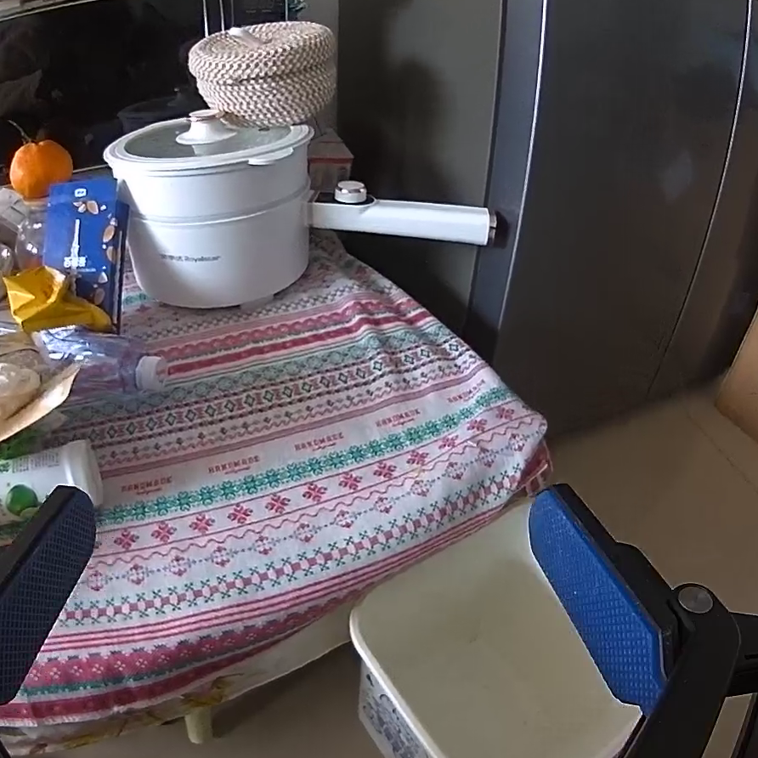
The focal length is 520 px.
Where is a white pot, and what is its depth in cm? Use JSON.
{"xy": [214, 196], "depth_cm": 48.7}
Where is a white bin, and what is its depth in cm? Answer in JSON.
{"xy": [488, 707], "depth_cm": 40.8}
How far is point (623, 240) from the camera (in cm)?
58.6
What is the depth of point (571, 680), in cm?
41.1
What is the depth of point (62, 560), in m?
0.090
